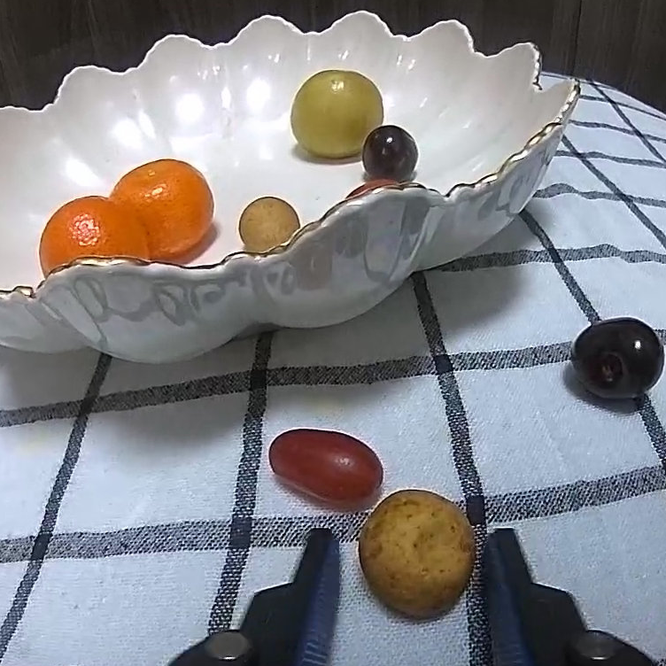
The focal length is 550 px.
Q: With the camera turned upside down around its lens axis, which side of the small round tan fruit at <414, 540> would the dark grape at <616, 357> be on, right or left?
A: left
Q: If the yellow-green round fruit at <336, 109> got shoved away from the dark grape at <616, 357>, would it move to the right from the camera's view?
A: no
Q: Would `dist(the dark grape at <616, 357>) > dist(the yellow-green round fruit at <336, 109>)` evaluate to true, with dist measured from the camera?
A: no
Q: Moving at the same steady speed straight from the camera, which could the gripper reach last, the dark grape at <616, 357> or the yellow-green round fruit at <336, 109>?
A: the yellow-green round fruit
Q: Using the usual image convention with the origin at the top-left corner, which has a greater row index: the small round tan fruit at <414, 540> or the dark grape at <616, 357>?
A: the small round tan fruit
